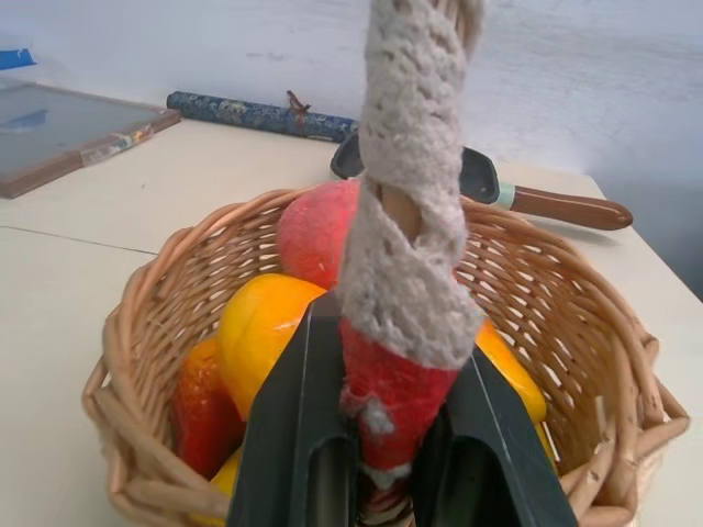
Question: What's the camera depth reading for the surface at x=632, y=326, in meters?
Answer: 0.152 meters, roughly.

Question: Estimate the true distance between the point at pixel x=320, y=231 and the surface at x=514, y=260. I need it in meters.
Answer: I'd say 0.103 meters.

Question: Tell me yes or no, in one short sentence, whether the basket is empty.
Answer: No, there are things in the basket.

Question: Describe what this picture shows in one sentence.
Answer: A dark gripper reaches into a wicker basket of red and yellow fruit-like items on a pale table, with a pan and a rolled blue patterned item behind it.

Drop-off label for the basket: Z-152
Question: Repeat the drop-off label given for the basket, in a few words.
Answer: Z-152

Question: Of the point at pixel x=320, y=231 and the surface at x=514, y=260, which sits deeper in the scene?
Answer: Farther: the surface at x=514, y=260

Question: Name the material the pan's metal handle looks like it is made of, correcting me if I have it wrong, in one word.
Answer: Wood

